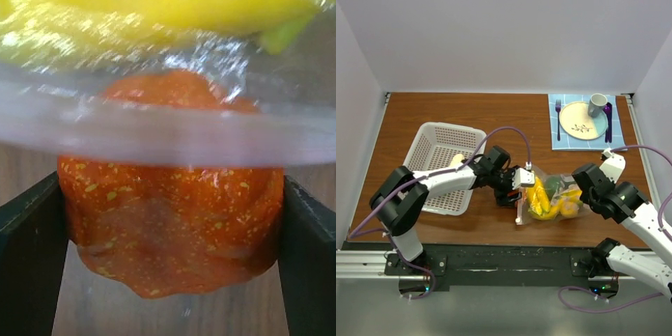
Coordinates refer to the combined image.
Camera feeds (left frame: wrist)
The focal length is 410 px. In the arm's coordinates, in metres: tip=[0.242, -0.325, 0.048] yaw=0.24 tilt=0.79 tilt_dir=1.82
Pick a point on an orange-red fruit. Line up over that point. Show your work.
Orange-red fruit: pixel (169, 248)
Going straight down, the gripper lands at: (174, 183)
Offset right in the image: about 0.000 m
Offset up in the image: about -0.012 m
Image right, in the arm's axes = (cos(yaw), sin(yaw)) = (cos(0.24), sin(0.24)) = (0.971, 0.238)
Image up, in the arm's axes = (-sin(yaw), cos(yaw)) = (-0.238, 0.971)
Move = offset right * image right + offset up * image up = 0.000 * (0.971, 0.238) + (-0.012) * (-0.238, 0.971) = (0.003, -0.012) m
Goal = tip + move = (0.242, -0.325) + (0.003, -0.012) = (0.245, -0.337) m
Distance to move = sqrt(0.003^2 + (-0.012)^2) = 0.012 m
Already lined up (within 0.02 m)? 0.012 < 0.02, so yes
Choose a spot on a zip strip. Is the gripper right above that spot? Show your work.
Zip strip: pixel (169, 136)
Going straight down, the gripper lands at: (174, 183)
Offset right in the image: about 0.000 m
Offset up in the image: about 0.021 m
Image right, in the arm's axes = (cos(yaw), sin(yaw)) = (cos(0.24), sin(0.24)) = (0.971, 0.238)
Image up, in the arm's axes = (-sin(yaw), cos(yaw)) = (-0.238, 0.971)
Move = offset right * image right + offset up * image up = 0.000 * (0.971, 0.238) + 0.021 * (-0.238, 0.971) = (-0.005, 0.020) m
Goal = tip + move = (0.242, -0.325) + (-0.005, 0.020) = (0.237, -0.305) m
Distance to move = sqrt((-0.005)^2 + 0.020^2) = 0.021 m
Lined up (within 0.02 m)? 0.021 >= 0.02, so no
